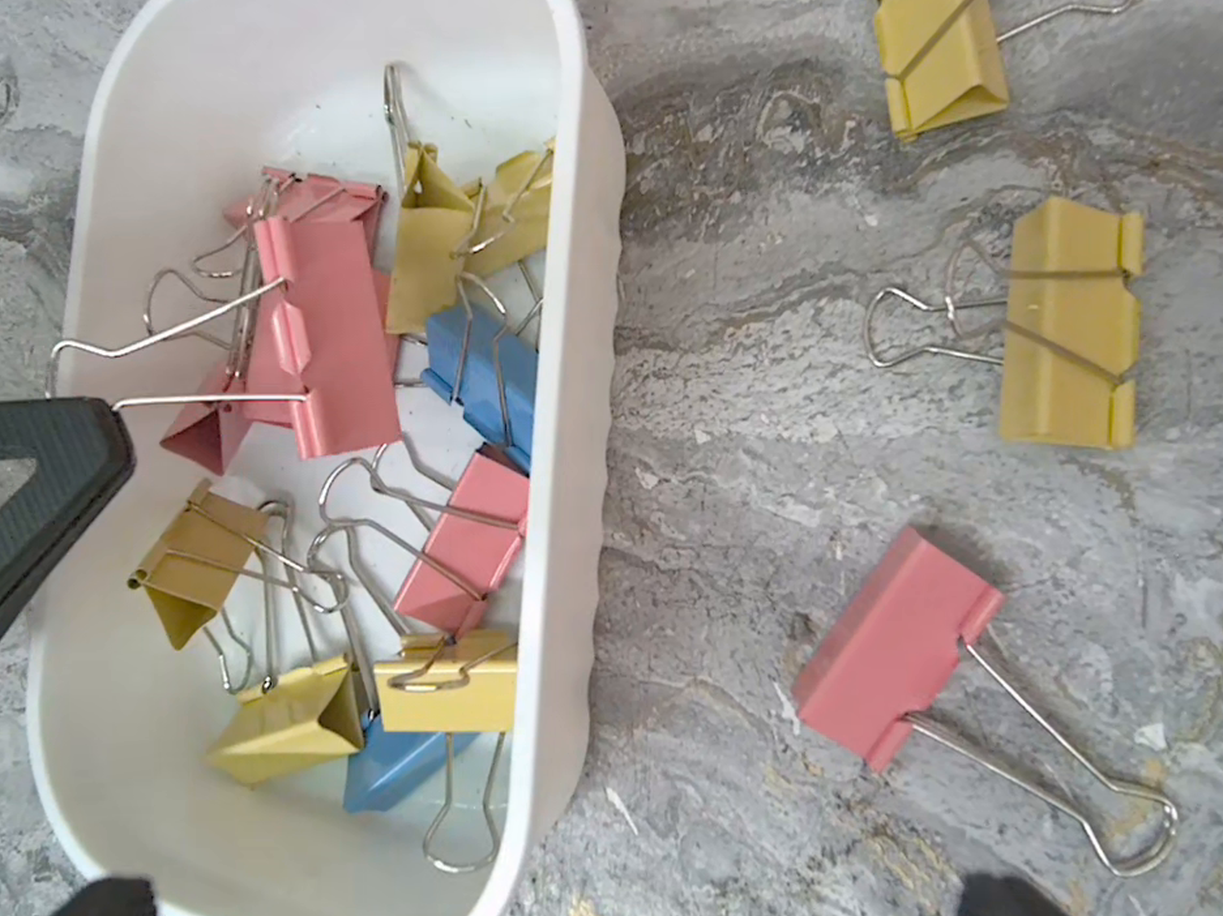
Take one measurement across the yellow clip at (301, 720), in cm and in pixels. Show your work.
Actual size ≈ 5.0 cm
Endpoints: (208, 751), (356, 702)
Apparent size = sqrt((356 - 208)^2 + (751 - 702)^2) = 156 px
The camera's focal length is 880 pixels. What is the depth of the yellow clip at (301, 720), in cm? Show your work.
Distance from the camera = focal length * actual size / apparent size = 880 * 5.0 / 156 = 28.2 cm
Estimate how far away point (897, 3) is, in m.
0.225
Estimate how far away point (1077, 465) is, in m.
0.208
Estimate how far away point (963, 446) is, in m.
0.219
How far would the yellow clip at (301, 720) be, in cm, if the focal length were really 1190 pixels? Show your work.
Distance from the camera = focal length * actual size / apparent size = 1190 * 5.0 / 156 = 38.1 cm
